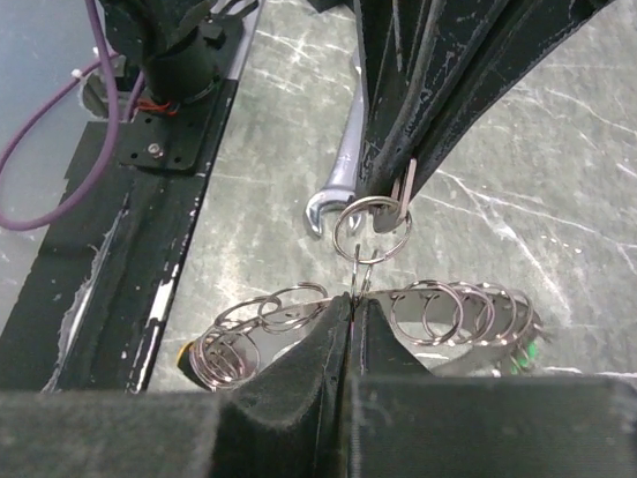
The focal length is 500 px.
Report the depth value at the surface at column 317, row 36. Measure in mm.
536 millimetres
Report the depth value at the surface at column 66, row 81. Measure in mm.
528 millimetres
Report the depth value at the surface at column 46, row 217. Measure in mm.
421 millimetres
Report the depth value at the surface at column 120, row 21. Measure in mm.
397 millimetres
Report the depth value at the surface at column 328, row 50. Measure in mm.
526 millimetres
